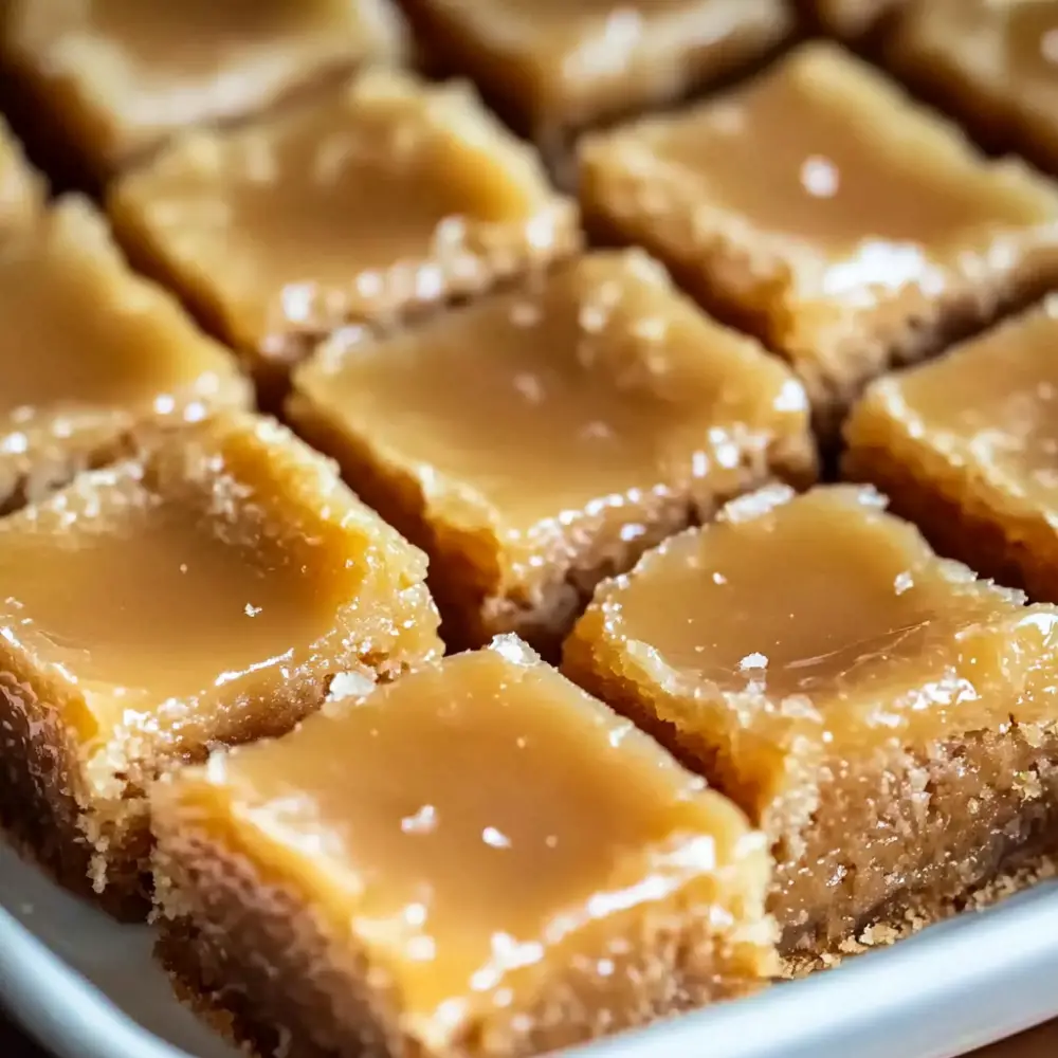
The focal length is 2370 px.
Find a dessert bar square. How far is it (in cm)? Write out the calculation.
Position in the image: (550, 437)
Opposite edges: (347, 471), (804, 395)
Span in pixels = √((804 - 347)² + (471 - 395)²) = 463 px
Real span ≈ 5.0 cm
Depth = focal length × real span / span in pixels = 2370 × 5.0 / 463 = 25.6 cm
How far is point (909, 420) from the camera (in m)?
0.252
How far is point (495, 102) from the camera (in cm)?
31.4
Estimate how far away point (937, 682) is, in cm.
22.3
